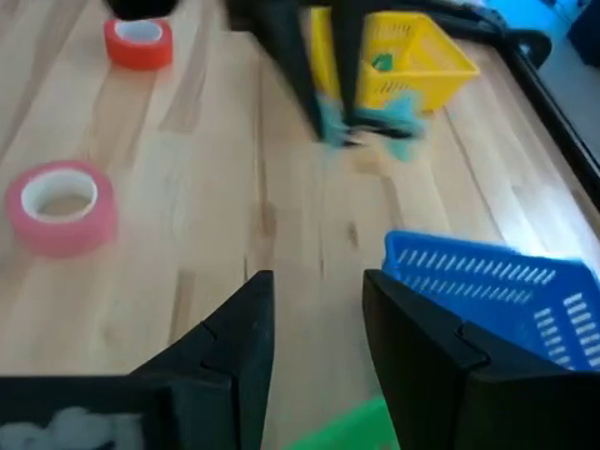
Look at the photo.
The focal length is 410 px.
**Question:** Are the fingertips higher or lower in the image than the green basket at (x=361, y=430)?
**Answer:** higher

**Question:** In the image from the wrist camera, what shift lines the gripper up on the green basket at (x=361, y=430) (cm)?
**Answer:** right 2.2 cm, down 9.5 cm

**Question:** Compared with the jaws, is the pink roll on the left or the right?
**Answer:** left

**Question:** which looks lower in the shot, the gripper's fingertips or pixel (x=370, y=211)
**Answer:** the gripper's fingertips

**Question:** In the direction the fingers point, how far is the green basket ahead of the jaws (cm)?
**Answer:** 4.2 cm

